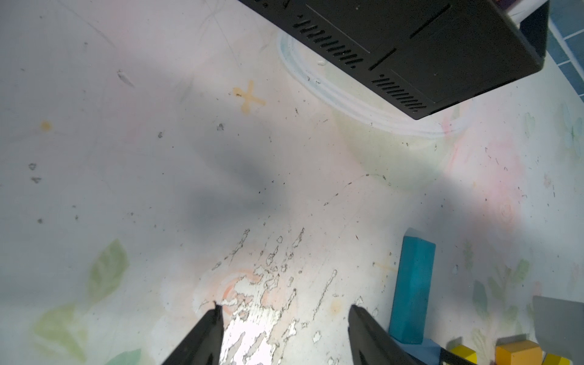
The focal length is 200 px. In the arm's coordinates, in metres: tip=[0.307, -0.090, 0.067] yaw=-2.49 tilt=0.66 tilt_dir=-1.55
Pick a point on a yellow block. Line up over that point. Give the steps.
Yellow block: at (522, 352)
Going straight down, the gripper lands at: (254, 269)
Gap right in the image ≈ 0.353 m
Gap up in the image ≈ -0.139 m
Image right, in the arm's axes = (cos(yaw), sin(yaw)) = (cos(-2.49), sin(-2.49)) = (-0.795, -0.606)
Image up, in the arm's axes = (-sin(yaw), cos(yaw)) = (0.606, -0.795)
Move = gap right × image right + gap up × image up = 0.353 × (-0.795, -0.606) + (-0.139) × (0.606, -0.795) = (-0.365, -0.103) m
New position = tip + move = (0.307, -0.090) + (-0.365, -0.103) = (-0.058, -0.193) m
Length of the move = √((-0.365)² + (-0.103)²) = 0.379 m
Lined up before the move (within 0.02 m)? 0.379 ≥ 0.02, so no
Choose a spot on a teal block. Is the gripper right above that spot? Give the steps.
Teal block: at (416, 260)
Going straight down, the gripper lands at: (254, 269)
Gap right in the image ≈ 0.151 m
Gap up in the image ≈ -0.005 m, ignoring height (the point only appears above the landing spot because of the viewpoint)
Image right, in the arm's axes = (cos(yaw), sin(yaw)) = (cos(-2.49), sin(-2.49)) = (-0.795, -0.606)
Image up, in the arm's axes = (-sin(yaw), cos(yaw)) = (0.606, -0.795)
Move = gap right × image right + gap up × image up = 0.151 × (-0.795, -0.606) + (-0.005) × (0.606, -0.795) = (-0.123, -0.088) m
New position = tip + move = (0.307, -0.090) + (-0.123, -0.088) = (0.184, -0.178) m
Length of the move = √((-0.123)² + (-0.088)²) = 0.151 m
Lined up (within 0.02 m)? 0.151 ≥ 0.02, so no
